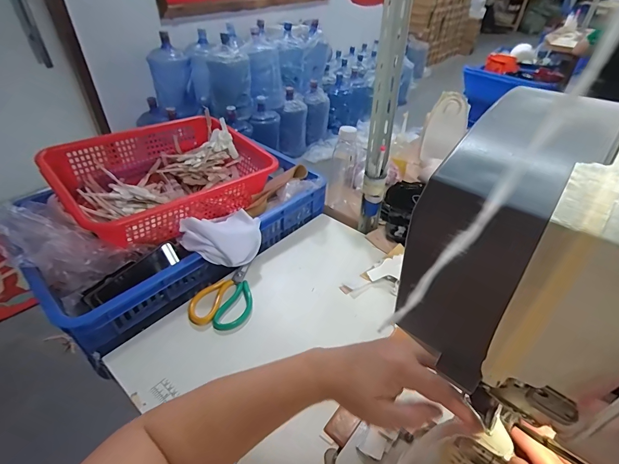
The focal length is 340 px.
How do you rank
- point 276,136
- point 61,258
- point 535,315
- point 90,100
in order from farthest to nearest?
point 276,136 → point 90,100 → point 61,258 → point 535,315

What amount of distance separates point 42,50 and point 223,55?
0.806 meters

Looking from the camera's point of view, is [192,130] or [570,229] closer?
[570,229]

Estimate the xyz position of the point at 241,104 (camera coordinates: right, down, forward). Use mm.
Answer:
(-410, -766, 2065)

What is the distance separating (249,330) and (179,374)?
0.122m

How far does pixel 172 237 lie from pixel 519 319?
26.87 inches

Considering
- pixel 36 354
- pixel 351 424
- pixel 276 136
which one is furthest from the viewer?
pixel 276 136

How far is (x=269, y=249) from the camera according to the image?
2.387 ft

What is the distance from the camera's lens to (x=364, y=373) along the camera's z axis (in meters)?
0.289

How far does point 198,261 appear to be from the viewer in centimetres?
61.5

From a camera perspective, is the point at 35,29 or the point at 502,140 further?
the point at 35,29

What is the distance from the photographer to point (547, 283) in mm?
130

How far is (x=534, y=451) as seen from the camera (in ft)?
0.823

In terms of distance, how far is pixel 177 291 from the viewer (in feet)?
2.087

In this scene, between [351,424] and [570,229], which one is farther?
[351,424]

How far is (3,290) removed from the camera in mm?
1523

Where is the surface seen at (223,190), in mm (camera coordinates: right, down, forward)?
(-179, -86, 713)

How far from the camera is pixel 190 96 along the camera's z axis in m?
2.050

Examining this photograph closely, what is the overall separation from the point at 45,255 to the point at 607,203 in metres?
0.696

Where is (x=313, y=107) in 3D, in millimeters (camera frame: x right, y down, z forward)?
(24, -888, 2455)

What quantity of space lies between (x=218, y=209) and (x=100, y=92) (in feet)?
5.333

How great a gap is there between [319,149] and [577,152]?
99.78 inches

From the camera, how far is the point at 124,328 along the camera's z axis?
0.575 m
